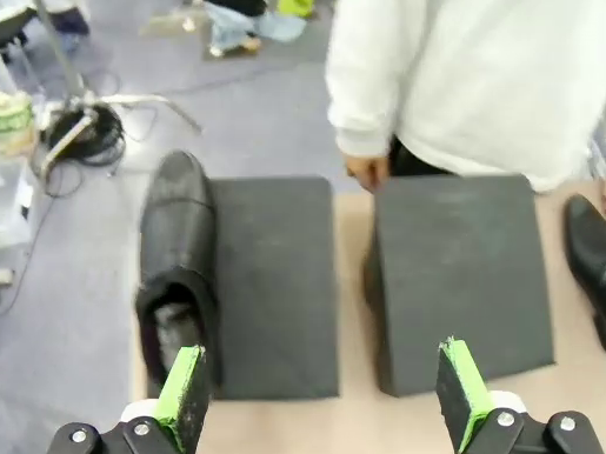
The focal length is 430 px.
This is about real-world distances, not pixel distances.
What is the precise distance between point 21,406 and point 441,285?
1.49 m

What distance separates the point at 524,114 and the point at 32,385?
1627 mm

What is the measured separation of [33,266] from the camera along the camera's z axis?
144.8cm

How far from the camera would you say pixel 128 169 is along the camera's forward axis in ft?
5.46

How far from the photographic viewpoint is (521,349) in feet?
1.46

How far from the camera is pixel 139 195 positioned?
5.259 feet

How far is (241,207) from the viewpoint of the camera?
46.9 cm

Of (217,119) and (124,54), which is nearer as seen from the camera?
(217,119)

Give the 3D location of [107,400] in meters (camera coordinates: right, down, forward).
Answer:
(-0.652, 0.573, 1.231)

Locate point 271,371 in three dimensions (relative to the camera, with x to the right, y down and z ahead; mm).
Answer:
(-34, 151, 429)

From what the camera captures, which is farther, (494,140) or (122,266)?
(122,266)

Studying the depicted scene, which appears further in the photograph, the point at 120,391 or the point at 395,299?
the point at 120,391

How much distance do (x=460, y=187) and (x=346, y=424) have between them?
314 mm

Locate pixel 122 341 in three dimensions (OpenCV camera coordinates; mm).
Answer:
(-616, 389, 1330)

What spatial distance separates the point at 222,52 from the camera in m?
2.03

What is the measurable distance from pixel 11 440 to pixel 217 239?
1399 mm

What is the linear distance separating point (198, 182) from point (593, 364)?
58.7 centimetres

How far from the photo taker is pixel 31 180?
4.899 ft

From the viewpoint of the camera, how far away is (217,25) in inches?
75.72

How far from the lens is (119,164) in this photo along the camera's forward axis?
1676mm

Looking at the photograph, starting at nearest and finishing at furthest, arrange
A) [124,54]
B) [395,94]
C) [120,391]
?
1. [395,94]
2. [120,391]
3. [124,54]

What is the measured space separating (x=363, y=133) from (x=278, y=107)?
4.443 ft

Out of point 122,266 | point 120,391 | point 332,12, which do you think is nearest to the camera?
point 120,391
